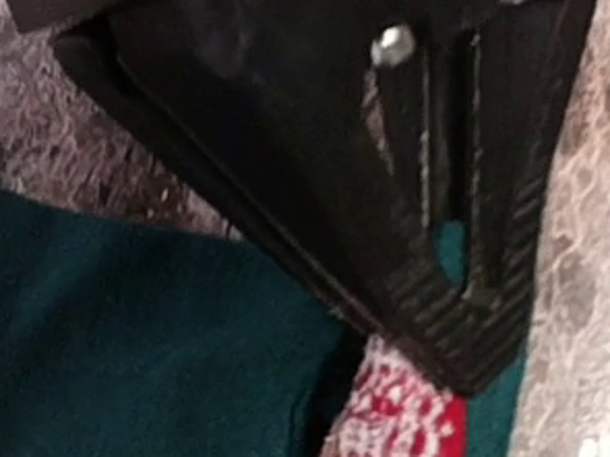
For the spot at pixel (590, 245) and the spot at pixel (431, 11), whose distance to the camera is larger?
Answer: the spot at pixel (590, 245)
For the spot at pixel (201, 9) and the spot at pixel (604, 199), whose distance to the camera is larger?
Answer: the spot at pixel (604, 199)
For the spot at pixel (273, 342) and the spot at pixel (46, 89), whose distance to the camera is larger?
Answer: the spot at pixel (46, 89)
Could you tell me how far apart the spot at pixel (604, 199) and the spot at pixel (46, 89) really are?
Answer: 0.130 meters
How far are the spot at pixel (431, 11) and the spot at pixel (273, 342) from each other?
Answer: 0.081 meters
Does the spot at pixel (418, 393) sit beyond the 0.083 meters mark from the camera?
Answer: yes
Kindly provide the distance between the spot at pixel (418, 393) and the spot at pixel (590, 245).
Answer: 0.057 meters
